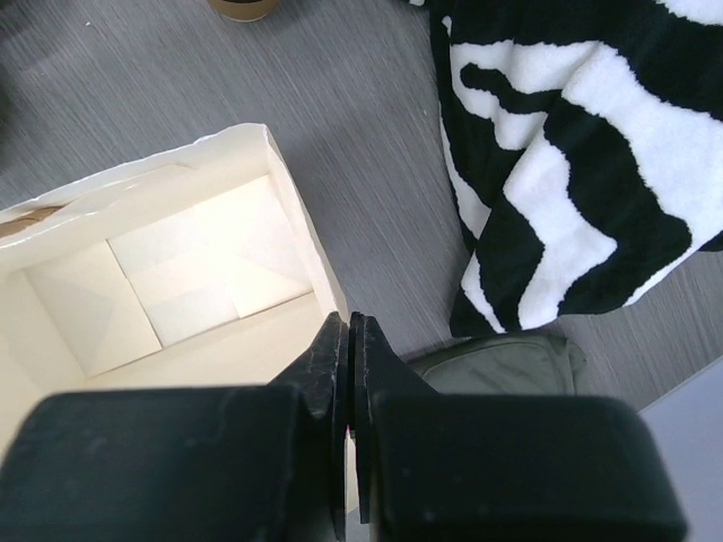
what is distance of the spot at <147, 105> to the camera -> 33.9 cm
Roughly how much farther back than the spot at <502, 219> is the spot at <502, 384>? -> 10.4 cm
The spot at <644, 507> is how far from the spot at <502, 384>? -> 42.6 cm
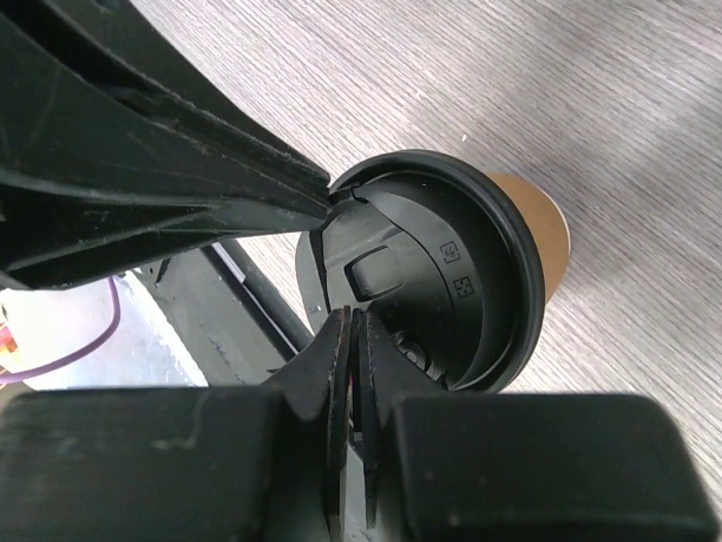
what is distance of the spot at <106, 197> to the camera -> 7.6 cm
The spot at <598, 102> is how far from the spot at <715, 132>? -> 4.2 cm
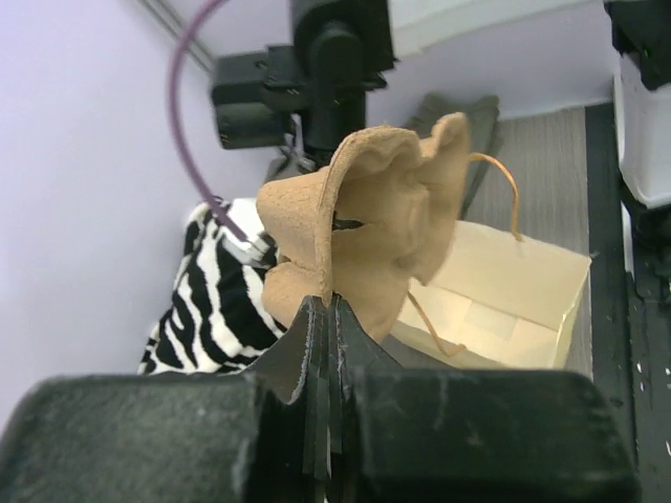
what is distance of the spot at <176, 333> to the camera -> 70.3 cm
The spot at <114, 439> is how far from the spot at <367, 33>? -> 27.5 cm
